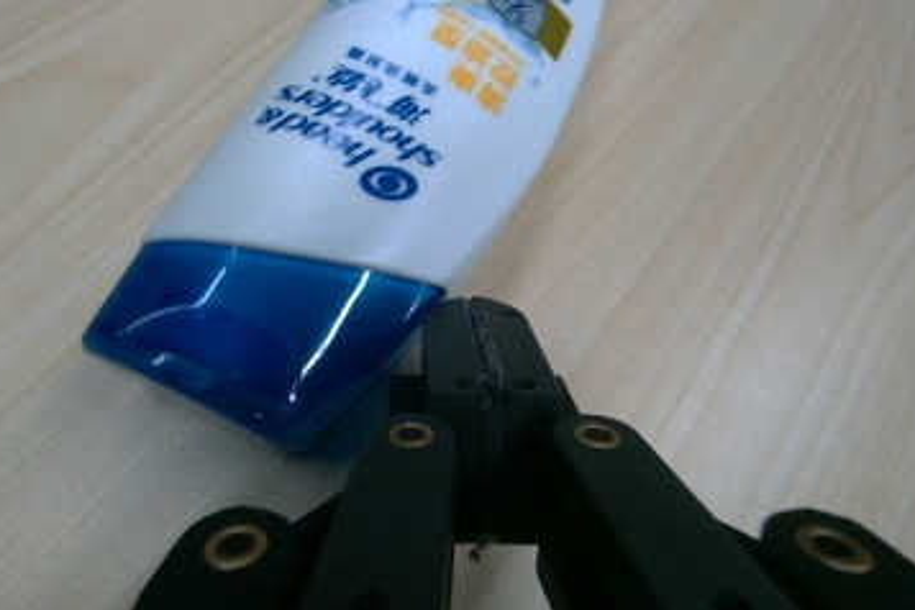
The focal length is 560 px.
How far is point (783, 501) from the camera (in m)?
0.119
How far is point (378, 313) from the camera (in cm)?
10.2
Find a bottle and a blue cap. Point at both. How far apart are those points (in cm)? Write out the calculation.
Bottle: pixel (339, 211), depth ~ 10.2 cm
Blue cap: pixel (267, 331), depth ~ 9.6 cm
Difference in the image plane ~ 2.5 cm
Depth difference = 10.2 - 9.6 = 0.6 cm
Distance = sqrt(difference in the image plane**2 + depth difference**2) = sqrt(2.5**2 + 0.6**2) = 2.6 cm
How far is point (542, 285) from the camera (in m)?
0.133
